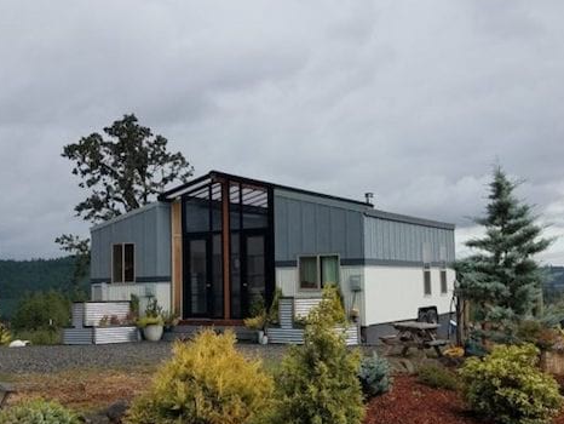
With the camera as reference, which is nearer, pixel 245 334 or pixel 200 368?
pixel 200 368

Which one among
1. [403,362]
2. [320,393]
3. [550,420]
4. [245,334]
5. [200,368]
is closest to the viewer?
[320,393]

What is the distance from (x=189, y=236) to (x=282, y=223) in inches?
126

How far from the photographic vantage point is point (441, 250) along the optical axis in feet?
71.9

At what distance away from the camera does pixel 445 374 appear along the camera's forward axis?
9027 millimetres

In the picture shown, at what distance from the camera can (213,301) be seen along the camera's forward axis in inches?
761

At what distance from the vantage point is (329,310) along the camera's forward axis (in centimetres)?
537

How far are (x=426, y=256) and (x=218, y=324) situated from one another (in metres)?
6.36

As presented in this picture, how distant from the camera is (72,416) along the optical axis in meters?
5.32

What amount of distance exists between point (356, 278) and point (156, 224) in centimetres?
625

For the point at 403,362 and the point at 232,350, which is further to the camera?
the point at 403,362

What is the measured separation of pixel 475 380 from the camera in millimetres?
7512

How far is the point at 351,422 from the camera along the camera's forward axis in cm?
506

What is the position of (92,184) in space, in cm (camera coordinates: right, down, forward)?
(-781, -112, 2961)

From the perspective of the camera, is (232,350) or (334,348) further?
(232,350)

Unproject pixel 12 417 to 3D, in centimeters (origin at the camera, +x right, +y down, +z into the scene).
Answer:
(-191, 145, 506)

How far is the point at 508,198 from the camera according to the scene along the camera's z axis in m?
11.1

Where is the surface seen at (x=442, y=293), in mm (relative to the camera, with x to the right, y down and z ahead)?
(4922, 2509, 21755)

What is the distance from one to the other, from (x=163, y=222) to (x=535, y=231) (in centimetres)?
1172

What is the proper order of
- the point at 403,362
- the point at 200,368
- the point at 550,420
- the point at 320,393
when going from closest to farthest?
the point at 320,393 < the point at 200,368 < the point at 550,420 < the point at 403,362

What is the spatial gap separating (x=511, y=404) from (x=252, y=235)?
40.4ft

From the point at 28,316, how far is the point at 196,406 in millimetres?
43804

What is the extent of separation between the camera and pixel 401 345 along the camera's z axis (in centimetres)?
1251
